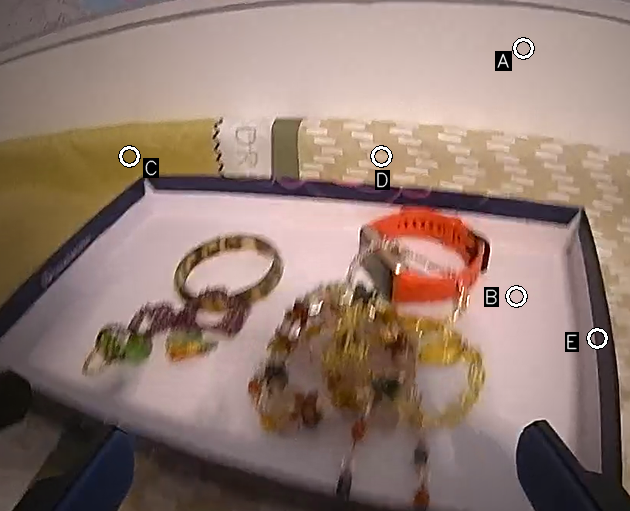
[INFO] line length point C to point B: 0.350 m
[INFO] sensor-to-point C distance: 0.413 m
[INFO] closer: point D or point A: point A
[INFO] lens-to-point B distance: 0.229 m
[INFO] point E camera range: 0.178 m
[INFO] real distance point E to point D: 0.205 m
